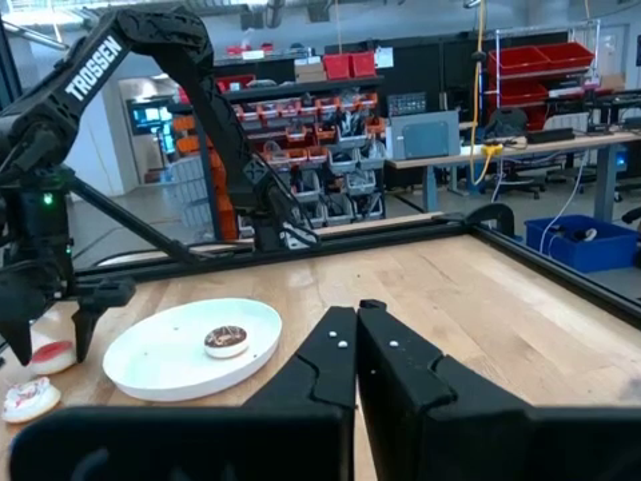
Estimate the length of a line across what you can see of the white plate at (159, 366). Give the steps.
True span ≈ 18.1 cm
Edge pixels: (105, 372), (280, 328)
Apparent span = √((280 - 105)² + (372 - 328)²) = 180 px
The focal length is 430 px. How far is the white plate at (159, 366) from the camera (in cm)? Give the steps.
Depth = focal length · true span / apparent span = 430 · 18.1 / 180 = 43.2 cm
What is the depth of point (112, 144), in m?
4.35
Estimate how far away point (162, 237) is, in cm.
71.9
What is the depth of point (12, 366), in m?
0.51
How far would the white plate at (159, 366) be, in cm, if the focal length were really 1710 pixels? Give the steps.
Depth = focal length · true span / apparent span = 1710 · 18.1 / 180 = 172.0 cm
